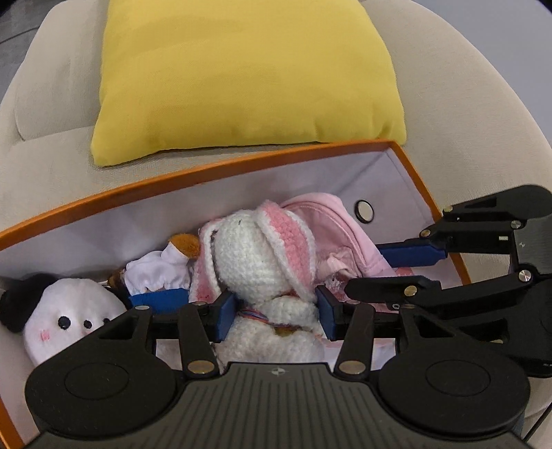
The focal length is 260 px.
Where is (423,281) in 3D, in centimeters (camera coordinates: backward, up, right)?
(-11.0, -2.3, 6.9)

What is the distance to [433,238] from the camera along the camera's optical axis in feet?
0.437

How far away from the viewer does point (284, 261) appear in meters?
0.132

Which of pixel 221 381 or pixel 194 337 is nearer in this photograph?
pixel 221 381

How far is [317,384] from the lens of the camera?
5.5cm

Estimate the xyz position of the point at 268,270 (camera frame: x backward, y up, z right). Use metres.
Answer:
(-0.133, -0.019, -0.006)

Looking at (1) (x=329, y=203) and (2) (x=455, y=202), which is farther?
(2) (x=455, y=202)

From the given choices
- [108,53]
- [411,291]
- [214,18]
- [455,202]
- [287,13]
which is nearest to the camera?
[411,291]

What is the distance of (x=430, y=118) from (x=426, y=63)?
4.05 inches

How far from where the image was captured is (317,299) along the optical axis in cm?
13.5

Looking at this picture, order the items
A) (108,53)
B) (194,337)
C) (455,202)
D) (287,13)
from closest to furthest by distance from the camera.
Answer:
(194,337)
(108,53)
(287,13)
(455,202)

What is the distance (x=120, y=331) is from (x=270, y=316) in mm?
76

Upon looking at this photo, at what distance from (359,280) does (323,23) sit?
0.319m

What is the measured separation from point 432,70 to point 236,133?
1.126 ft

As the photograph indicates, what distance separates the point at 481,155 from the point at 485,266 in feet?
0.569

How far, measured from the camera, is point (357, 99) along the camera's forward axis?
0.935ft

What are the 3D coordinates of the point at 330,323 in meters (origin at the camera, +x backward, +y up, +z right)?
(-0.106, -0.038, 0.022)

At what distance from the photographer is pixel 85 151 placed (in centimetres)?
19.3

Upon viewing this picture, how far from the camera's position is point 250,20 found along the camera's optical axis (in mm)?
201

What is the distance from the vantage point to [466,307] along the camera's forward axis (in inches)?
3.21

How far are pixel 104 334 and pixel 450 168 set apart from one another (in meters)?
0.439

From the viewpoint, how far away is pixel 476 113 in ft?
0.910

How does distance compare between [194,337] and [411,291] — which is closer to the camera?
[194,337]
